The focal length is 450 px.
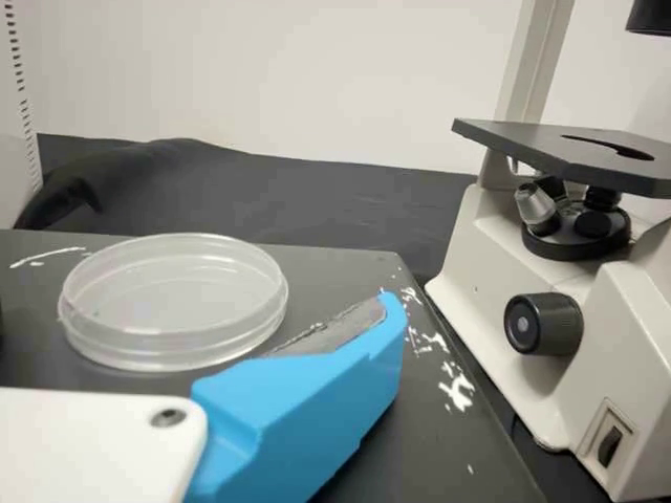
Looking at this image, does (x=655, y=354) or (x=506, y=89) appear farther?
(x=506, y=89)

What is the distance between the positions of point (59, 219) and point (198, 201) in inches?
9.31

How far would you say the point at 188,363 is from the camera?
175mm

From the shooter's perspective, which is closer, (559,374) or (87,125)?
(559,374)

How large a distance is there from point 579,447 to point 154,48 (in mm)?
1227

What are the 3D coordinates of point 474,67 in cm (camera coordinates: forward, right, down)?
(113.4, 34.0, -45.1)

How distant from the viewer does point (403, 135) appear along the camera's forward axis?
121.6 centimetres

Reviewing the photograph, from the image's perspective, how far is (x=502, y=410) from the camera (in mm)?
370

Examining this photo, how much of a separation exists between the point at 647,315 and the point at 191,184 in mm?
777

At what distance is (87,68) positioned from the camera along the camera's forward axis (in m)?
1.182

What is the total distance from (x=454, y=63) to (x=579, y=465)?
102.2 cm

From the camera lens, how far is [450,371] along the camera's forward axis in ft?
0.625

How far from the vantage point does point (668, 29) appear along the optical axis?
32.7 centimetres

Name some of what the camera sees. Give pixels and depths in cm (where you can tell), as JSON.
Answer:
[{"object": "microscope stage", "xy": [571, 148], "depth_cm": 34.6}, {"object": "dish", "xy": [172, 296]}]

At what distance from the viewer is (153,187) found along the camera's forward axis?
0.834 meters

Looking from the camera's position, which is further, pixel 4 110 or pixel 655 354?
pixel 4 110

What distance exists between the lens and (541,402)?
354 millimetres

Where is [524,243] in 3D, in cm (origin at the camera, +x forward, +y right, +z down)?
(41.0, 16.8, -0.6)
